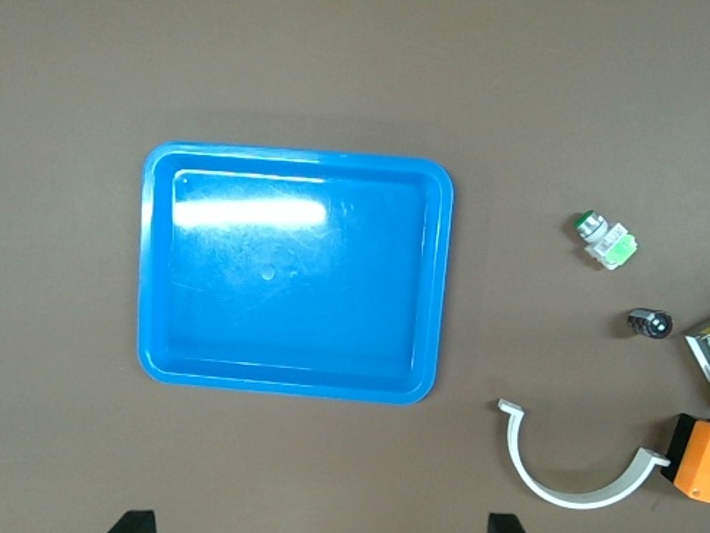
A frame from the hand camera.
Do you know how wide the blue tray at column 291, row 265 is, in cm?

33.3 cm

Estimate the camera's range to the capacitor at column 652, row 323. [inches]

About 22.8 in.

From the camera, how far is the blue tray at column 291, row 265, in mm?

Depth: 632 mm.

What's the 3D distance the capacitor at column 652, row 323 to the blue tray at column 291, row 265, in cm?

About 38.8 cm.

